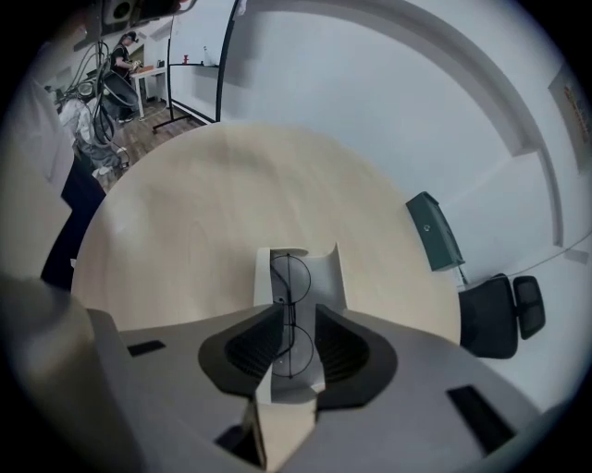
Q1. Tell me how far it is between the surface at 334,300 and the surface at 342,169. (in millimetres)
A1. Approximately 326 millimetres.

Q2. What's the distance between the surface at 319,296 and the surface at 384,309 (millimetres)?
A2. Somewhere around 125 millimetres.

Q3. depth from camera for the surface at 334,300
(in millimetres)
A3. Roughly 166 millimetres from the viewpoint.

